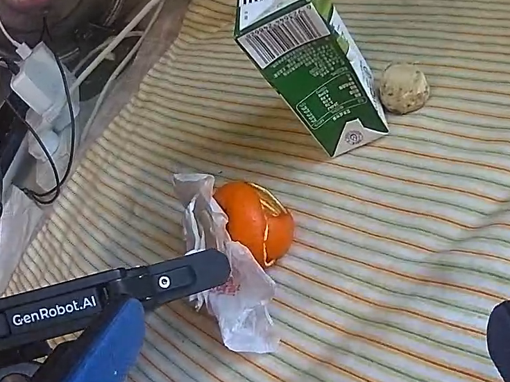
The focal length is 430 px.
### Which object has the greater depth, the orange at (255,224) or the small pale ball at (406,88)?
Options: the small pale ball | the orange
the small pale ball

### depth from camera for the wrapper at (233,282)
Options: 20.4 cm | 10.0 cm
20.4 cm

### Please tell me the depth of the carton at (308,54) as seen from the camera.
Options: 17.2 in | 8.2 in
8.2 in

